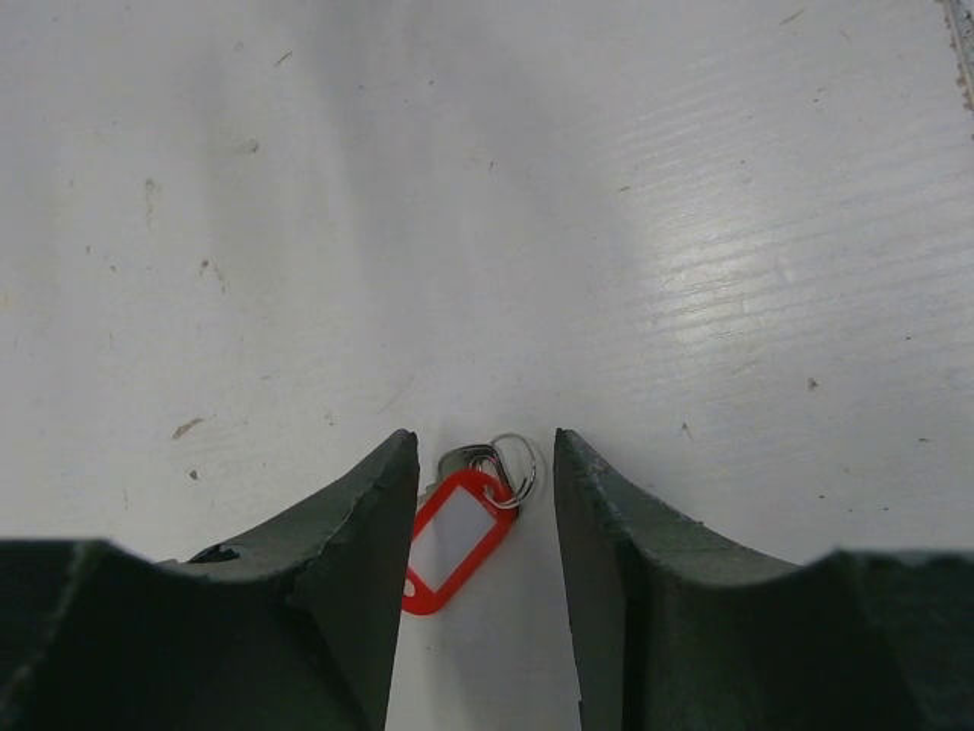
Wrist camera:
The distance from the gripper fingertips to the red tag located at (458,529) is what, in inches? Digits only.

1.2

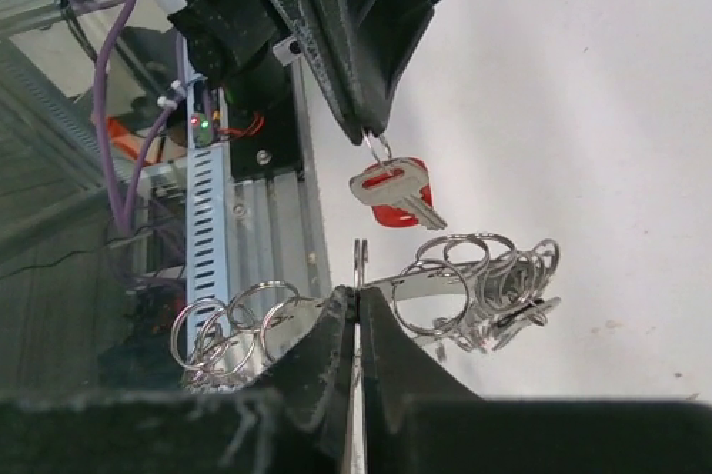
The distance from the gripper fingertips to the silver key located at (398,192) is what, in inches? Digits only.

1.9

